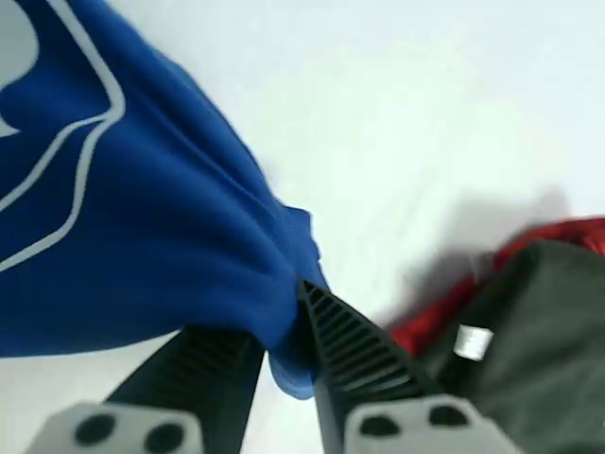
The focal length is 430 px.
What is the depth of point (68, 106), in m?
0.17
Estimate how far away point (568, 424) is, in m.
0.21
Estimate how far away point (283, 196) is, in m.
0.21
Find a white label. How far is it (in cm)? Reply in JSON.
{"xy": [469, 340], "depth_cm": 19.6}
